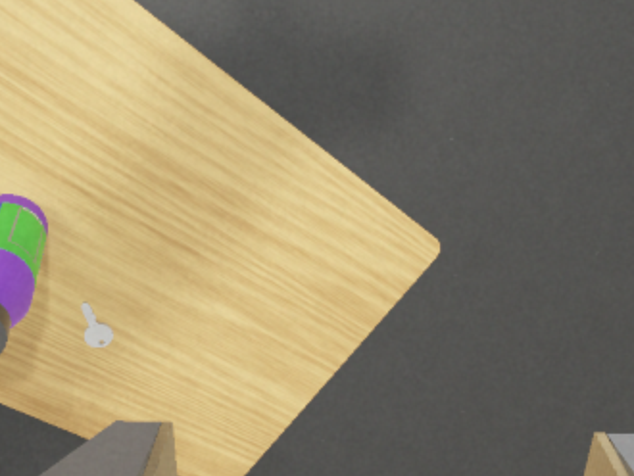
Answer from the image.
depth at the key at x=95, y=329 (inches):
18.0
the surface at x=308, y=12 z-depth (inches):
16.2
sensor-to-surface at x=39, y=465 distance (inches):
19.5
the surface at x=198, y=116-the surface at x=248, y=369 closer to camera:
surface at x=198, y=116
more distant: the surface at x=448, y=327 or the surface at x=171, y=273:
surface at x=448, y=327
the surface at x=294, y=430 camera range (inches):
21.5
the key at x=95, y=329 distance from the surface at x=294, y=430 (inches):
7.4
